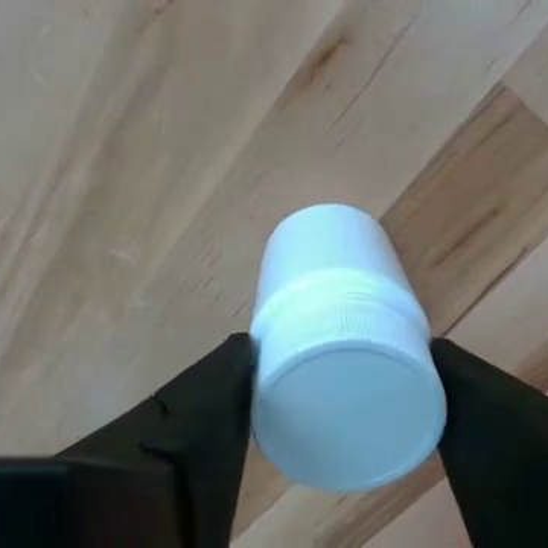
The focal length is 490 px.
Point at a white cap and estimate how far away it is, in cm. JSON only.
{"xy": [347, 411], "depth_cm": 8.7}
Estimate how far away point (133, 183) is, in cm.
14.1
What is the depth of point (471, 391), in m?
0.08
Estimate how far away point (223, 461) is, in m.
0.08
